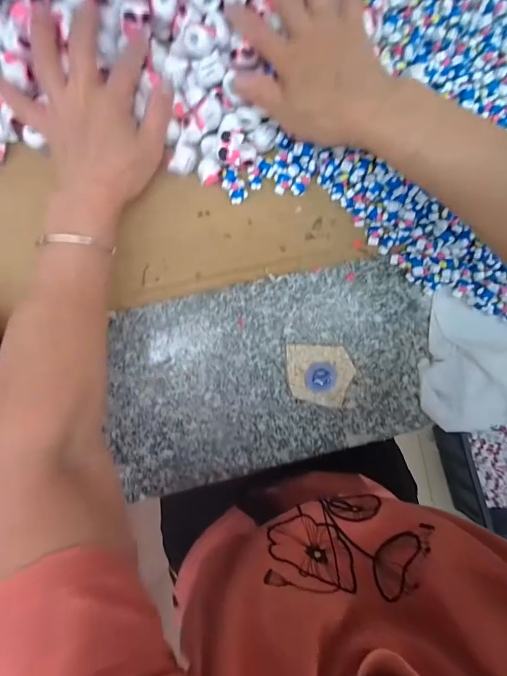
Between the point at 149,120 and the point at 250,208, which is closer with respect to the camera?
the point at 149,120

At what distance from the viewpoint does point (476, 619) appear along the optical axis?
188 millimetres

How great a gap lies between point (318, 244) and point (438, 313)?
147 millimetres

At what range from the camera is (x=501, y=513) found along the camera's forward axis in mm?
1095

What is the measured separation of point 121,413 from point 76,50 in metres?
0.31

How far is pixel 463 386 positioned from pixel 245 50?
378mm

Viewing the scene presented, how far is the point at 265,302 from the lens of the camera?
1.171 feet

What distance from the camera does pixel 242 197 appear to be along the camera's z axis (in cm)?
33.6

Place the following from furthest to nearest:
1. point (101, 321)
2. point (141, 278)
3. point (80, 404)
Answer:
point (141, 278)
point (101, 321)
point (80, 404)

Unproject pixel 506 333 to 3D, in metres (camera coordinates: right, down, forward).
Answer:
(0.271, -0.004, 0.379)

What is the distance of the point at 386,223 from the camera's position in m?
0.34

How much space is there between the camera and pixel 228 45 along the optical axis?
0.30 m

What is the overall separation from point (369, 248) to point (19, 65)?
0.35 metres

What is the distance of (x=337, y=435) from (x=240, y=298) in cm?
17.6

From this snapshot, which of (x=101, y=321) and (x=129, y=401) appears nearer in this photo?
(x=101, y=321)

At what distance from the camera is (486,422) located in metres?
0.38

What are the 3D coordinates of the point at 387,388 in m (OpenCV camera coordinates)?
(0.142, 0.054, 0.373)

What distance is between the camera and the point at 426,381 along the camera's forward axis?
373mm

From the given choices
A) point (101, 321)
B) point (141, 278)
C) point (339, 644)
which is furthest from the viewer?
point (141, 278)

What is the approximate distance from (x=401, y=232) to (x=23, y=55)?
0.36 m

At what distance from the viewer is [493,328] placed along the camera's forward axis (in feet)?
1.25

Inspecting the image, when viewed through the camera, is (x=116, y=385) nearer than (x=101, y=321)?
No

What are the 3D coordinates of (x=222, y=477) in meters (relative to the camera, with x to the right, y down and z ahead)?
(-0.032, 0.146, 0.362)
